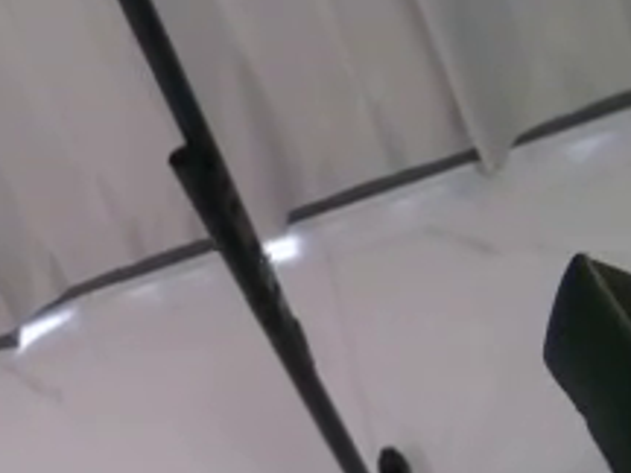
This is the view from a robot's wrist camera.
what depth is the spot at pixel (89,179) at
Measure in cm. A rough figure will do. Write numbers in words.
one hundred sixty-four centimetres

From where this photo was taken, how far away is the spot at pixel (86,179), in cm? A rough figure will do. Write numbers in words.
one hundred sixty-three centimetres

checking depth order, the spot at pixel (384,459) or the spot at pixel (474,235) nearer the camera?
the spot at pixel (384,459)

